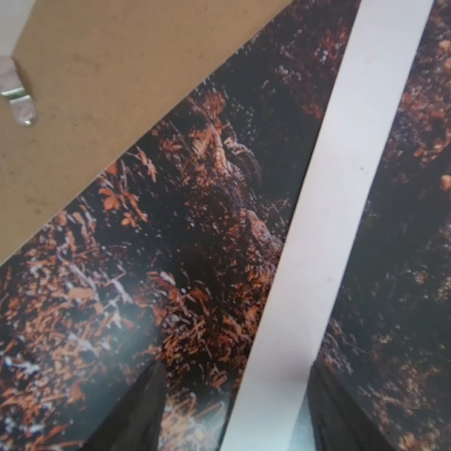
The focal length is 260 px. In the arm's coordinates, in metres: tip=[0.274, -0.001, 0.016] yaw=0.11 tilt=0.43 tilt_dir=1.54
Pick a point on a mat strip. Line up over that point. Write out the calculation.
Mat strip: at (326, 199)
Where the gripper would land: (231, 367)
Error right in the image: about 0.037 m
Error up in the image: about 0.061 m
Image right, in the arm's axes = (cos(yaw), sin(yaw)) = (cos(0.11), sin(0.11)) = (0.994, 0.110)
Image up, in the arm's axes = (-sin(yaw), cos(yaw)) = (-0.110, 0.994)
Move = error right * image right + error up * image up = 0.037 * (0.994, 0.110) + 0.061 * (-0.110, 0.994) = (0.030, 0.065) m
Goal = tip + move = (0.274, -0.001) + (0.030, 0.065) = (0.304, 0.064) m
Distance to move = sqrt(0.030^2 + 0.065^2) = 0.072 m
Lined up to begin with (within 0.02 m)? 0.072 >= 0.02, so no
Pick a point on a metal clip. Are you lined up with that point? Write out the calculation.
Metal clip: at (16, 94)
Where the gripper would land: (231, 367)
Error right in the image: about -0.076 m
Error up in the image: about 0.096 m
Image right, in the arm's axes = (cos(yaw), sin(yaw)) = (cos(0.11), sin(0.11)) = (0.994, 0.110)
Image up, in the arm's axes = (-sin(yaw), cos(yaw)) = (-0.110, 0.994)
Move = error right * image right + error up * image up = -0.076 * (0.994, 0.110) + 0.096 * (-0.110, 0.994) = (-0.086, 0.087) m
Goal = tip + move = (0.274, -0.001) + (-0.086, 0.087) = (0.188, 0.086) m
Distance to move = sqrt((-0.086)^2 + 0.087^2) = 0.122 m
Lined up (within 0.02 m)? 0.122 >= 0.02, so no
